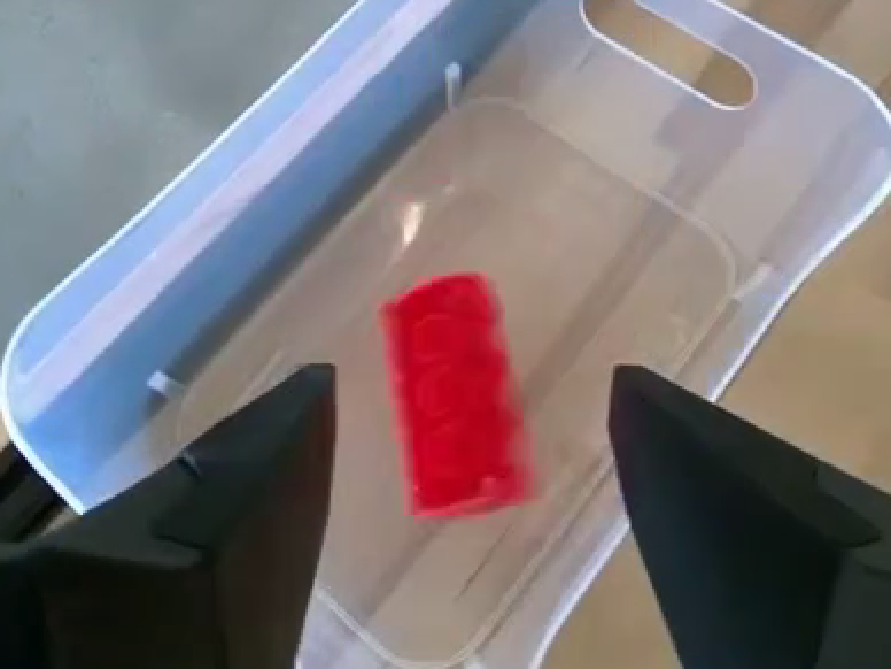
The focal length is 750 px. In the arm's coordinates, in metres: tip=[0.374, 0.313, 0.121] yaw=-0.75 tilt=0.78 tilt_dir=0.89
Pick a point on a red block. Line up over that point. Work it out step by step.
Red block: pixel (455, 394)
Spot straight below the gripper: (485, 504)
Gap right in the picture ≈ -0.007 m
Gap up in the picture ≈ 0.031 m
Picture right, in the arm's axes = (cos(yaw), sin(yaw)) = (cos(-0.75), sin(-0.75)) = (0.732, -0.682)
Picture up, in the arm's axes = (-sin(yaw), cos(yaw)) = (0.682, 0.732)
Move = gap right · picture right + gap up · picture up = -0.007 · (0.732, -0.682) + 0.031 · (0.682, 0.732) = (0.016, 0.027) m
New position = tip + move = (0.374, 0.313) + (0.016, 0.027) = (0.390, 0.340) m
Length of the move = √(0.016² + 0.027²) = 0.031 m
Already lined up (within 0.02 m)? 0.031 ≥ 0.02, so no
